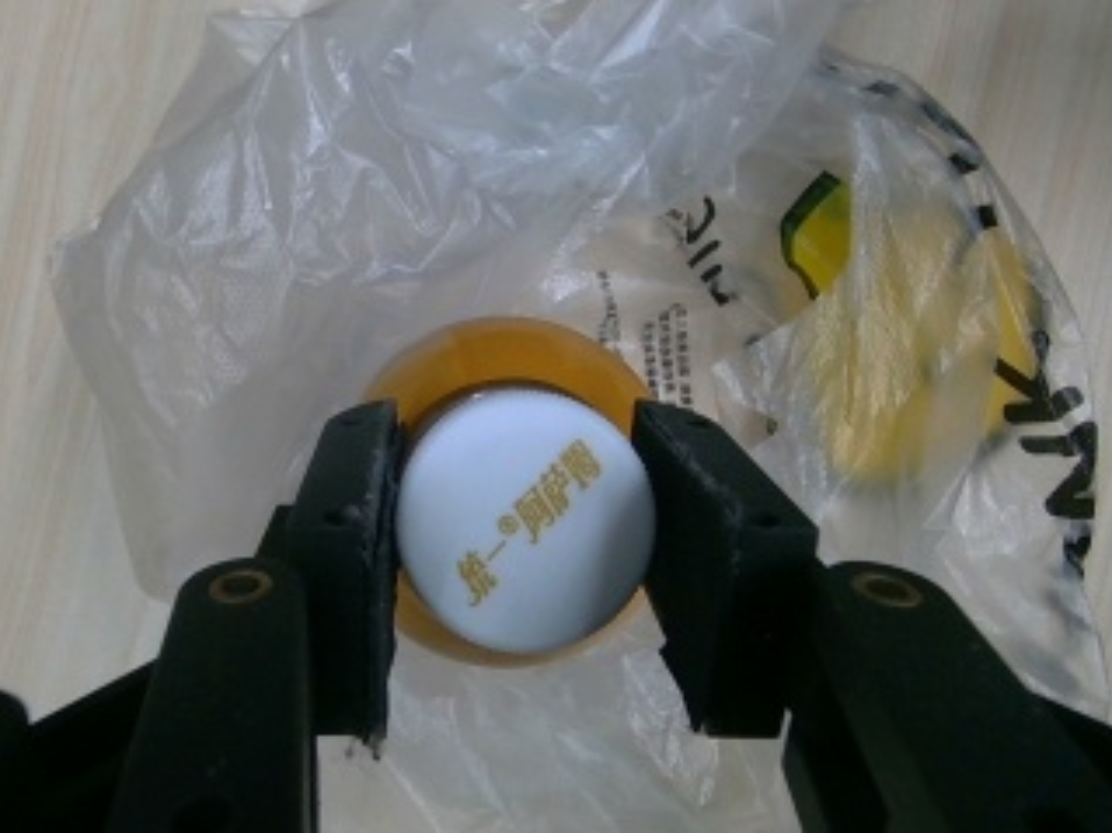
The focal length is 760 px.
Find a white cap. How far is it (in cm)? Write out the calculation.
Pixel: (524, 493)
Endpoints: (526, 392), (526, 650)
Size in pixels = 650 - 392 = 258 px
Real size ~ 2.4 cm
Distance from the camera = focal length * real size / size in pixels = 760 * 2.4 / 258 = 7.1 cm
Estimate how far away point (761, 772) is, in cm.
18.5
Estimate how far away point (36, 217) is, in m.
0.257
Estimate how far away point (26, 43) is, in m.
0.259
